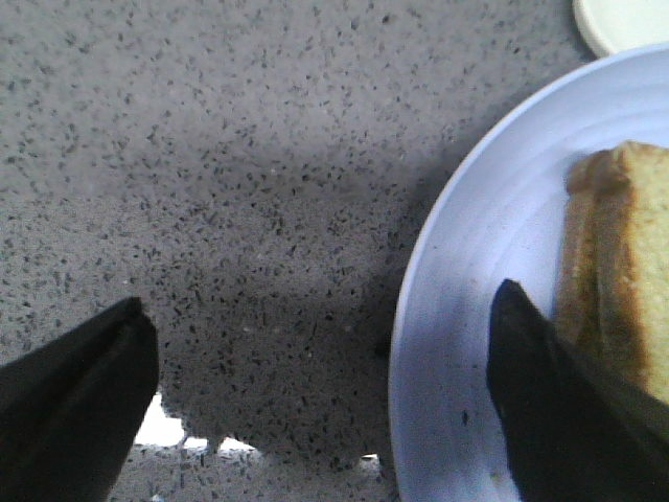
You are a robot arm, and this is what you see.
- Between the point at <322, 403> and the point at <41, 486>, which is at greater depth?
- The point at <322, 403>.
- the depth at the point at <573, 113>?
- 16.5 cm.
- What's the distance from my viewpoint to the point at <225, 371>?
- 17.1 cm.
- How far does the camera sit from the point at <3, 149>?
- 18.3 cm.
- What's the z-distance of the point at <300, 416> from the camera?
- 17.0 cm.
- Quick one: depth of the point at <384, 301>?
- 17.7 cm.
